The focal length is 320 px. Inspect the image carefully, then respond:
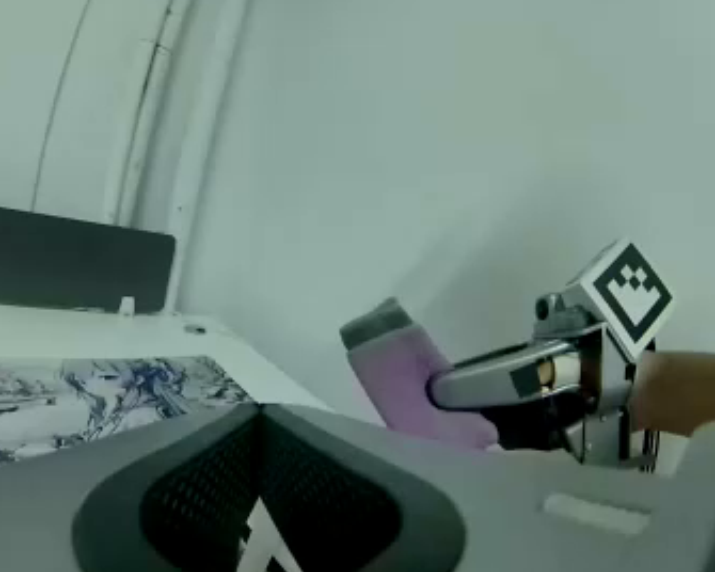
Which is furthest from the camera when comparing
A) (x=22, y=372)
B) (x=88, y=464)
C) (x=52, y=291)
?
(x=52, y=291)

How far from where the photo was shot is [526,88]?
592 millimetres

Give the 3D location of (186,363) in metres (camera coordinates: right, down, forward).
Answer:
(-0.366, 0.183, 0.636)

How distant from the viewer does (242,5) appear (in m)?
0.81

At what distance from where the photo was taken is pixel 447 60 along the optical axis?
26.41 inches

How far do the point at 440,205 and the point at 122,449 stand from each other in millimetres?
698

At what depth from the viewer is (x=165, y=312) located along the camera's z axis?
85.7 cm

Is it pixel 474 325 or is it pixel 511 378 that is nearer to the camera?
pixel 511 378

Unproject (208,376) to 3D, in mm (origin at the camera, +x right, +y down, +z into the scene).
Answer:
(-305, 201, 621)

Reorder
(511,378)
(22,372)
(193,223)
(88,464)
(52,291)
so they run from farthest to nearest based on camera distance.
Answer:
(193,223) > (52,291) > (22,372) > (511,378) > (88,464)

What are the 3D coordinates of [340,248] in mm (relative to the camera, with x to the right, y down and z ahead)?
(-40, -91, 795)

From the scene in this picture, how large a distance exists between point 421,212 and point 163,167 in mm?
771

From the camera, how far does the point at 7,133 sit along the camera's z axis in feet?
1.46

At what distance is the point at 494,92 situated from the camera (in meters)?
0.62

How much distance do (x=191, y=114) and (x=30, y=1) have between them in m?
0.60

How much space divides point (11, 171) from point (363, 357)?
97.5cm

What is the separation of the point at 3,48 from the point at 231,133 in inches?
29.52

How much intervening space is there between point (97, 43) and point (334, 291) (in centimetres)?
98.3

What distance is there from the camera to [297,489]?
0.09m

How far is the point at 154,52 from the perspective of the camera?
0.64m

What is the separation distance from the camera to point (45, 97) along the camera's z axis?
49.6 centimetres

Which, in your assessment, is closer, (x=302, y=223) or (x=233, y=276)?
(x=302, y=223)

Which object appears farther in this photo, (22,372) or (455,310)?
(455,310)
